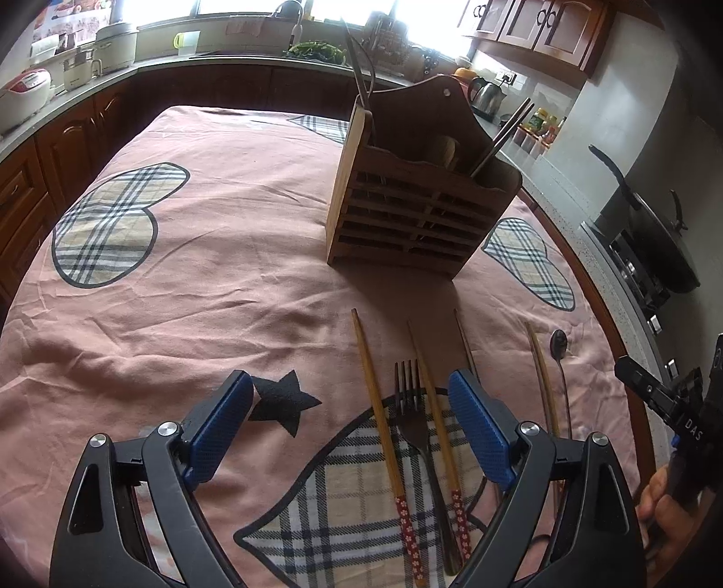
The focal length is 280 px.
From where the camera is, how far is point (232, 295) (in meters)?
0.205

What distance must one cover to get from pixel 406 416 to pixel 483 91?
1628mm

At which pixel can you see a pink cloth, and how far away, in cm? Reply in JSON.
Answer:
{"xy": [204, 280], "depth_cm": 20.6}

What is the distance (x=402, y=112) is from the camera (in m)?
0.199

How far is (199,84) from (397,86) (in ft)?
3.095

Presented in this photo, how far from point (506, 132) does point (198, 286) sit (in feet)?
1.043

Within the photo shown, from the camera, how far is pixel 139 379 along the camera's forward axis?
5.57 inches

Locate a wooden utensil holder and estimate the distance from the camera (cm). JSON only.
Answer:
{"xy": [420, 199], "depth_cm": 20.7}

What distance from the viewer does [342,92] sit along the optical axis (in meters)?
1.050

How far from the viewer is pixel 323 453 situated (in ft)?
0.515

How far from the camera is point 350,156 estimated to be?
19.1 centimetres

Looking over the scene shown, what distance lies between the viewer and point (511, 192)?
0.202m

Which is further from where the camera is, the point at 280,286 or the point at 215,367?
the point at 280,286

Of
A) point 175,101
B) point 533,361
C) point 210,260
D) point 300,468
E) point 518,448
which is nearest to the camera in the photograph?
point 518,448

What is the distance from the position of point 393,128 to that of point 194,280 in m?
0.211

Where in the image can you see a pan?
(651, 235)

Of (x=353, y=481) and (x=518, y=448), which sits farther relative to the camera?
(x=353, y=481)

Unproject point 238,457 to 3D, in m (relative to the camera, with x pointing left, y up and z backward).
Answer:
(0.066, -0.097, -0.139)

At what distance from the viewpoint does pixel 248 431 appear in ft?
0.492

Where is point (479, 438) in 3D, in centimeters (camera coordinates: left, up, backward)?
(-4.6, -4.9, -8.1)

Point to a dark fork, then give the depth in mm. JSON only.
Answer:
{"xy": [413, 406], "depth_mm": 190}
